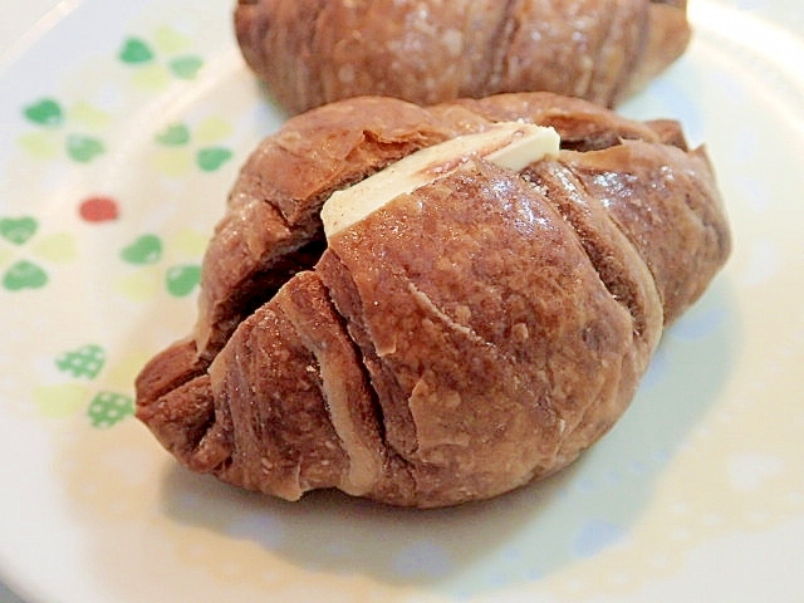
From the lens, the chocolate croissant at (x=434, y=294) is about 23.4 cm away.
In this image, the depth of the white chocolate piece at (x=435, y=167) is roughly 24.8 cm.
Measured in 3D, the distance from the white chocolate piece at (x=435, y=167) to the chocolate croissant at (x=434, y=294) is 2.5 cm.
The estimated depth of the spot at (x=305, y=295) from the camera is 23.9 cm.
Measured point to point, the spot at (x=803, y=388) and the spot at (x=202, y=439) are 10.6 cm apart.
Relative to the camera, the spot at (x=803, y=388) sits at a depth of 27.0 cm.
